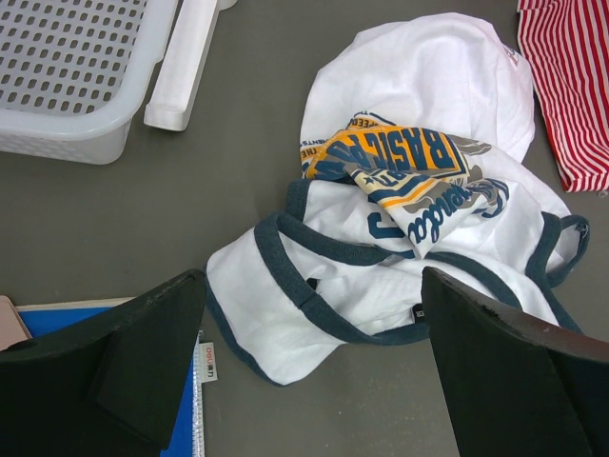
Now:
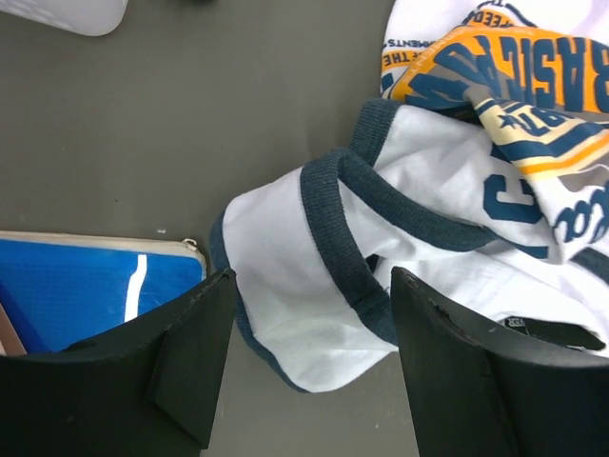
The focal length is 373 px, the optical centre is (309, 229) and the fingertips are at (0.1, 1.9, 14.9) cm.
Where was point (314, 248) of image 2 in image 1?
[269, 274]
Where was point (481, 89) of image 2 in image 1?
[352, 165]
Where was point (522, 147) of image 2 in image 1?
[379, 193]
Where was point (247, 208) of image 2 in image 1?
[222, 258]
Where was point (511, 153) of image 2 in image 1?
[375, 198]
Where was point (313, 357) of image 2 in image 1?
[281, 356]
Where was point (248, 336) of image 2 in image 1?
[233, 343]
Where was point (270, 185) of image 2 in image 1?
[235, 241]
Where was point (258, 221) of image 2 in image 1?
[230, 264]
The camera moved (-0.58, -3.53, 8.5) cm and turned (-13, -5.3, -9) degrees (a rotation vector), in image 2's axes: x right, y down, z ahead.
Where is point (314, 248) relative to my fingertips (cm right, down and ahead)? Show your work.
Match in image 1: (269, 274)
Lens distortion: small
Corrected for the turn = (269, 274) rotated by (13, 5.3, 9) degrees = (304, 185)
Shift in y = 185 - 248 = -63 px
Pixels from centre = 185 - 229 = -44 px
Depth = (focal length · move down - pixels from centre · move ahead) / shift = (373 · (-3.53) - (-44) · 8.5) / (-63) = (-1316.69 - (-374)) / (-63) = -942.69 / (-63) = 15.0 cm
Right of the camera = (x - centre x) · depth / focal length = (314 - 309) · 15.0 / 373 = 0.2 cm
Down from the camera = (y - centre y) · depth / focal length = (248 - 229) · 15.0 / 373 = 0.8 cm
From the fingertips = (right, down, depth) - fingertips = (0.2, 0.8, 15.0) - (0.1, 1.9, 14.9) = (0.1, -1.1, 0.1) cm
Is that point where the fingertips would close? maybe
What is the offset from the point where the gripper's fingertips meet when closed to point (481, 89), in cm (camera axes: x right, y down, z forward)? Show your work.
Match in image 1: (352, 165)
Lens distortion: small
Corrected for the turn = (352, 165) rotated by (13, 5.3, 9) degrees = (409, 82)
Shift in x = 409 - 481 = -72 px
Pixels from centre = 409 - 309 = 100 px
Depth = (focal length · move right - pixels from centre · move ahead) / shift = (373 · (-0.58) - 100 · 8.5) / (-72) = (-216.34 - 850) / (-72) = -1066.34 / (-72) = 14.8 cm
Right of the camera = (x - centre x) · depth / focal length = (481 - 309) · 14.8 / 373 = 6.8 cm
Down from the camera = (y - centre y) · depth / focal length = (89 - 229) · 14.8 / 373 = -5.6 cm
From the fingertips = (right, down, depth) - fingertips = (6.8, -5.6, 14.8) - (0.1, 1.9, 14.9) = (6.7, -7.5, -0.1) cm
Is that point where the fingertips would close? no
